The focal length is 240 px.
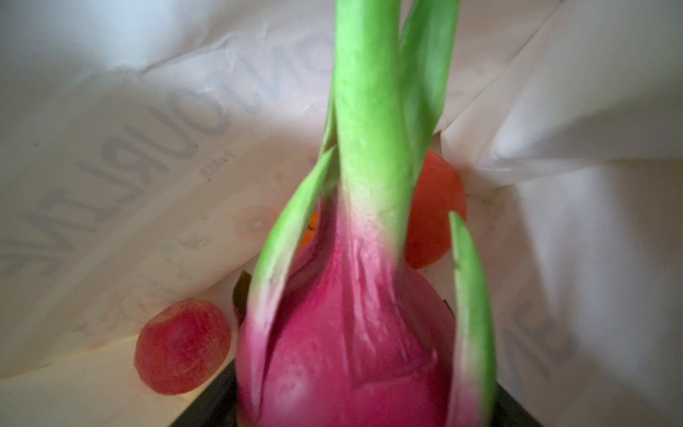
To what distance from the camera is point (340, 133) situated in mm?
66

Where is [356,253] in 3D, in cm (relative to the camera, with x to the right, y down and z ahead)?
(0.3, 0.8, 7.0)

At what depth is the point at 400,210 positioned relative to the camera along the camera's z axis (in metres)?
0.069

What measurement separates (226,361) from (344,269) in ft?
0.471

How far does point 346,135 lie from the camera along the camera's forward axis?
6.5cm

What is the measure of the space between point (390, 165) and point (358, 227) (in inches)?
0.73

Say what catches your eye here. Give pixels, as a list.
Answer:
- red-orange fruit [182, 345]

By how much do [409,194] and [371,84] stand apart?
0.029 metres

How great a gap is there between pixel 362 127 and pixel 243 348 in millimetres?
71

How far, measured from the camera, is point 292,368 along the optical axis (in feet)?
0.217

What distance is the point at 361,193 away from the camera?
0.068m

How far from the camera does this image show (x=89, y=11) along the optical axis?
0.056 metres

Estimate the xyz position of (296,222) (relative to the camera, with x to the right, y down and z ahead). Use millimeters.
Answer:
(-15, 0, 73)

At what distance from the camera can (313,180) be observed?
74 millimetres

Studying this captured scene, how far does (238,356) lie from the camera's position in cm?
7.7
